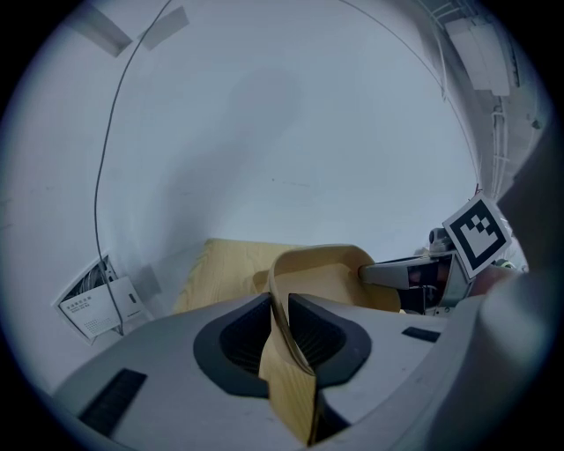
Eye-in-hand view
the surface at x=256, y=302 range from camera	8.8 cm.
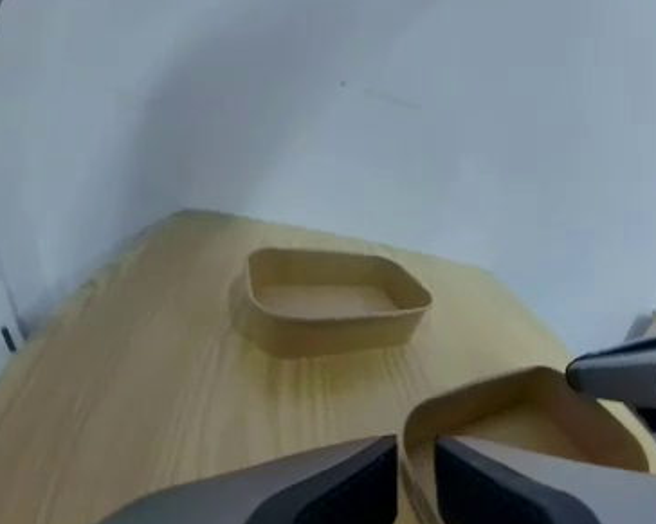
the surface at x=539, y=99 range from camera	38.5 cm.
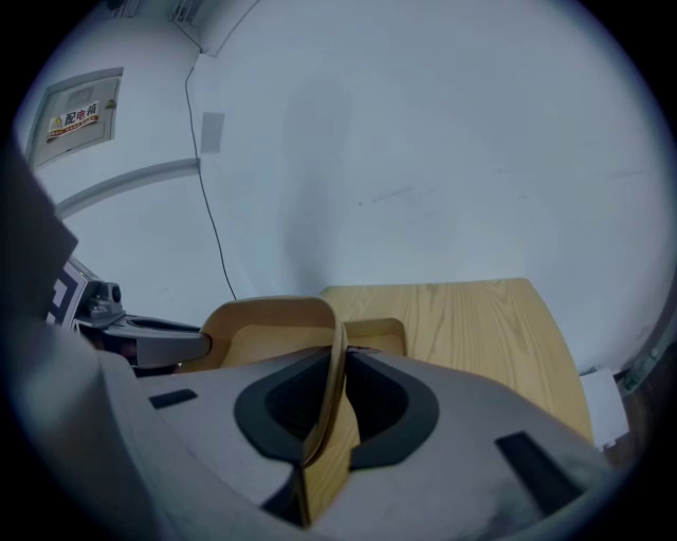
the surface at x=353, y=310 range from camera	41.2 cm.
